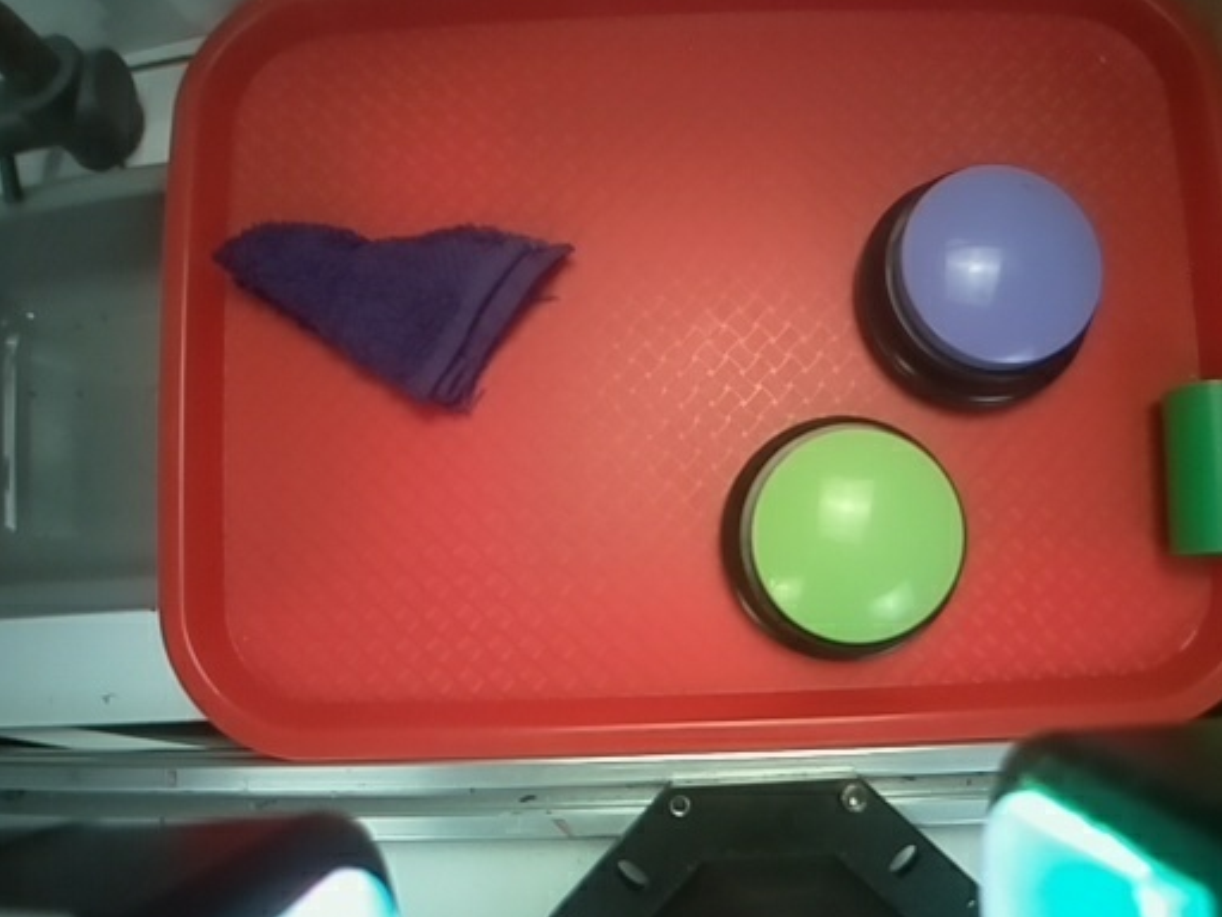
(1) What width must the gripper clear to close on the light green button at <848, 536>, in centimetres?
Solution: 7.1 cm.
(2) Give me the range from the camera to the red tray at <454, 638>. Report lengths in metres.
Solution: 0.286 m.
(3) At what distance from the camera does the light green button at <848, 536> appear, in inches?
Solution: 10.2 in.
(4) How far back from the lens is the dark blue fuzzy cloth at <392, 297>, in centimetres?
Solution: 28.0 cm.
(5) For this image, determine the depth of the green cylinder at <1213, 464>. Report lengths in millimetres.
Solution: 270 mm.
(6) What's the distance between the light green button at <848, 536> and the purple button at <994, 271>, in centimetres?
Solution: 10.3 cm.
